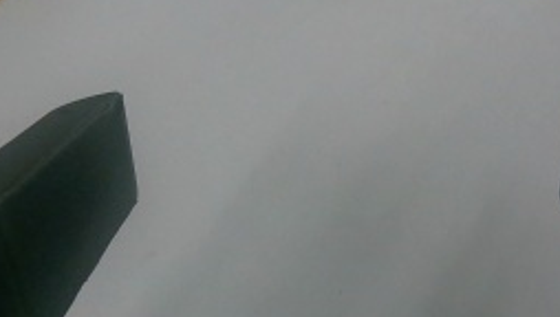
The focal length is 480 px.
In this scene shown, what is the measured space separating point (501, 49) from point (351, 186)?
8.1 centimetres

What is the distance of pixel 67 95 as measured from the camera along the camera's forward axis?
0.265 metres

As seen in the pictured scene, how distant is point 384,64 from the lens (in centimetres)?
19.9

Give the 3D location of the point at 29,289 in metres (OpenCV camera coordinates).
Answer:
(-0.034, 0.018, 0.070)

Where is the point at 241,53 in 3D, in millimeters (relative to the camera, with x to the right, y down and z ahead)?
(-18, -51, 233)

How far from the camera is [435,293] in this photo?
0.153 metres

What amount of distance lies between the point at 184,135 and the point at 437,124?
11.2cm

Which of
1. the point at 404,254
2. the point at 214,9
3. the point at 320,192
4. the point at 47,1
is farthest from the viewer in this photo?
the point at 47,1

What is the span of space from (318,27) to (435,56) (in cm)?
5.9

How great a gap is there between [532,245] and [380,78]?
0.087 m

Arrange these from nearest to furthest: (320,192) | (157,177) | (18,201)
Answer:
1. (18,201)
2. (320,192)
3. (157,177)

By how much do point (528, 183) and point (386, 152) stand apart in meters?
0.050

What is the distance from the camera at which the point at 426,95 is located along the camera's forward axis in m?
0.185

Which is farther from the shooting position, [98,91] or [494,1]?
[98,91]

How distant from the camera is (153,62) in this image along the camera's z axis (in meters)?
0.253

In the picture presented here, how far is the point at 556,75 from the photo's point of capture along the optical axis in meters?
0.169

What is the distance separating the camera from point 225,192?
200 mm

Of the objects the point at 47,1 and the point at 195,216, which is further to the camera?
the point at 47,1

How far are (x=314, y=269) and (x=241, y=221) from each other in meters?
0.037

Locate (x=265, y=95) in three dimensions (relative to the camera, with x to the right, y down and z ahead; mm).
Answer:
(-6, -28, 215)

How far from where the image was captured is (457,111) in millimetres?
177

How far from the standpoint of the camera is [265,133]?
0.206 meters

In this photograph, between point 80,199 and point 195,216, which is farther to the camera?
point 195,216
